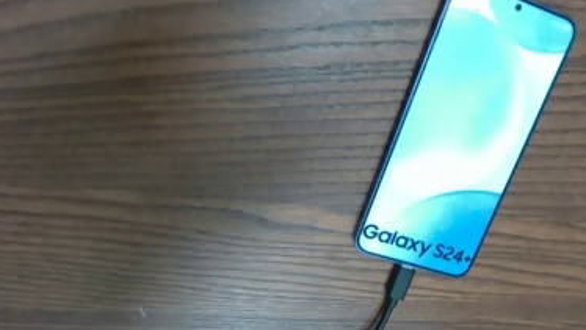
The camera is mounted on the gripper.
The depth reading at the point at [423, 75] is 276 millimetres.
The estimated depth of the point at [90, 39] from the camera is 264 millimetres.
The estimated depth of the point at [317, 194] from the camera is 294 millimetres.
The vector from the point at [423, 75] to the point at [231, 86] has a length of 104 millimetres.
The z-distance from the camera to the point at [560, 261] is 320 millimetres.
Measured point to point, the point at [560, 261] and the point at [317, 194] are 170 millimetres apart.
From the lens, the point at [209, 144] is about 281 millimetres away.
